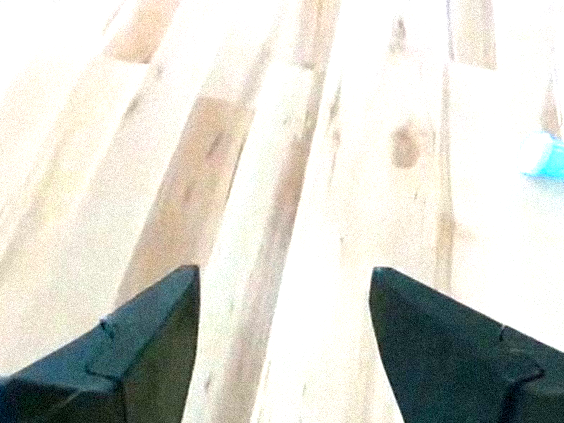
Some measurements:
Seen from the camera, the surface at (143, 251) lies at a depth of 26.5 centimetres.
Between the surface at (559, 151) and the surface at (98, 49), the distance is 33.0 centimetres.
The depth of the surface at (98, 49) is 34.1 centimetres.
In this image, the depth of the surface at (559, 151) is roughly 30.7 centimetres.
